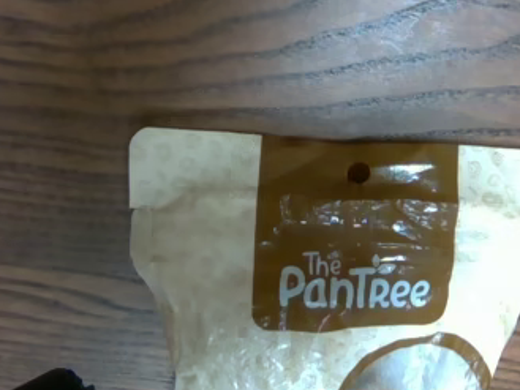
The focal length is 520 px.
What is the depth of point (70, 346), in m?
0.205
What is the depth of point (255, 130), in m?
0.183
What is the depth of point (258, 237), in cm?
17.1
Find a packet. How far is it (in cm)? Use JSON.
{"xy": [342, 259], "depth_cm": 17.3}
